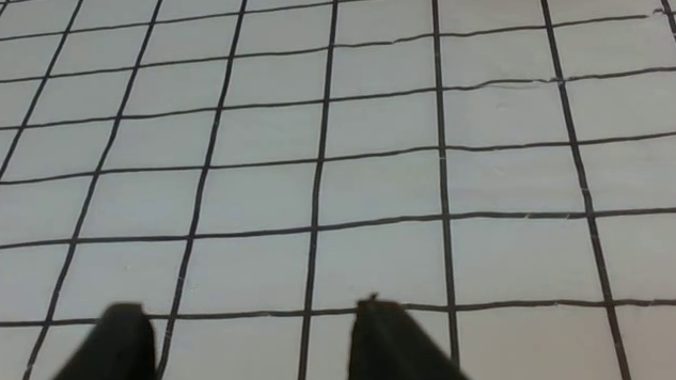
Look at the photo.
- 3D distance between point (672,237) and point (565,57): 105 mm
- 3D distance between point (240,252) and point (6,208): 106 mm
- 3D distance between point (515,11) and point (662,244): 148 mm
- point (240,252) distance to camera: 343 mm
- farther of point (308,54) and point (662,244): Point (308,54)
